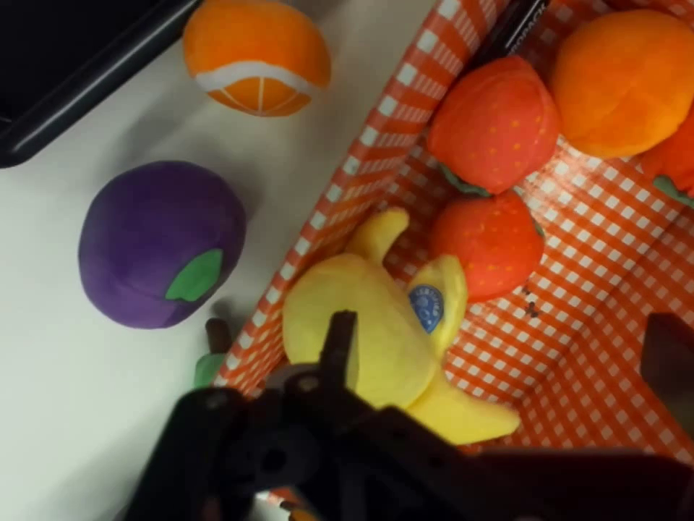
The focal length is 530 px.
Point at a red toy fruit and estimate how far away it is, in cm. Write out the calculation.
Position in the image: (484, 230)
Edge pixels: (459, 199), (515, 287)
Span in pixels = sqrt((515 - 459)^2 + (287 - 199)^2) = 104 px
Real span ≈ 4.6 cm
Distance from the camera = focal length * real span / span in pixels = 530 * 4.6 / 104 = 23.4 cm
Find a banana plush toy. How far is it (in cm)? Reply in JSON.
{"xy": [404, 337], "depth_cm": 18.6}
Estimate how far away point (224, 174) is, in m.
0.268
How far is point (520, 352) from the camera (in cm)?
29.7
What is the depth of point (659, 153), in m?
0.225
